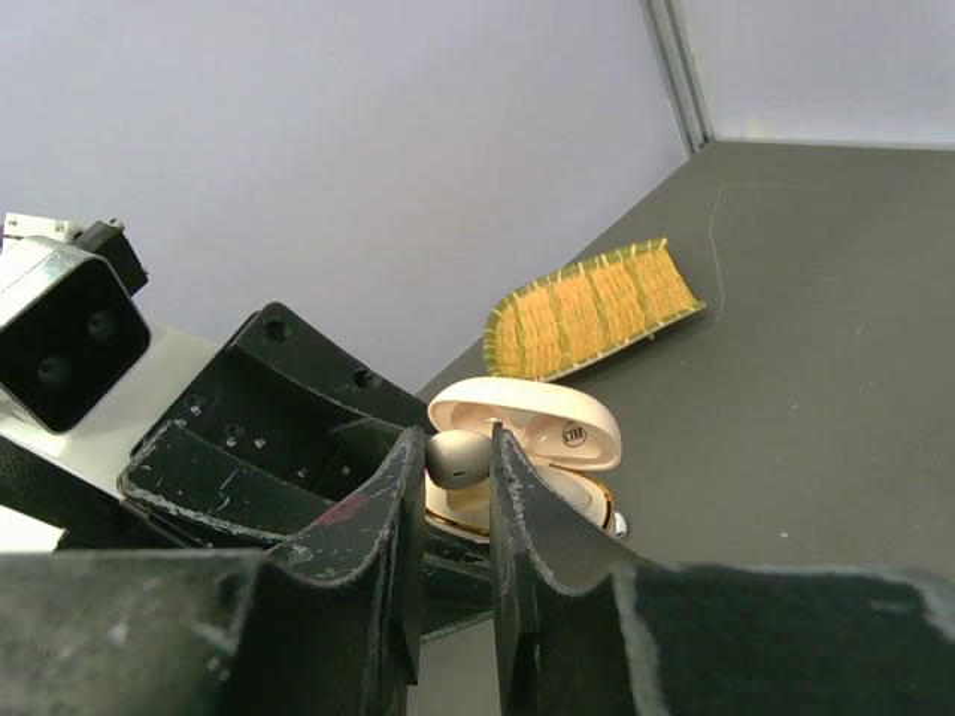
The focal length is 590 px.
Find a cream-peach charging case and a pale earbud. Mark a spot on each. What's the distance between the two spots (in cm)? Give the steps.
Cream-peach charging case: at (564, 428), depth ≈ 15.0 cm
Pale earbud: at (455, 454), depth ≈ 14.2 cm
Difference in the image plane ≈ 2.8 cm
Depth difference = 15.0 - 14.2 = 0.8 cm
Straight-line distance = sqrt(difference in the image plane^2 + depth difference^2) = sqrt(2.8^2 + 0.8^2) = 2.9 cm
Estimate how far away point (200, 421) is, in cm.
17.6
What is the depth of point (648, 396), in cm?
50.6
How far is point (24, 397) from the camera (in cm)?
15.0
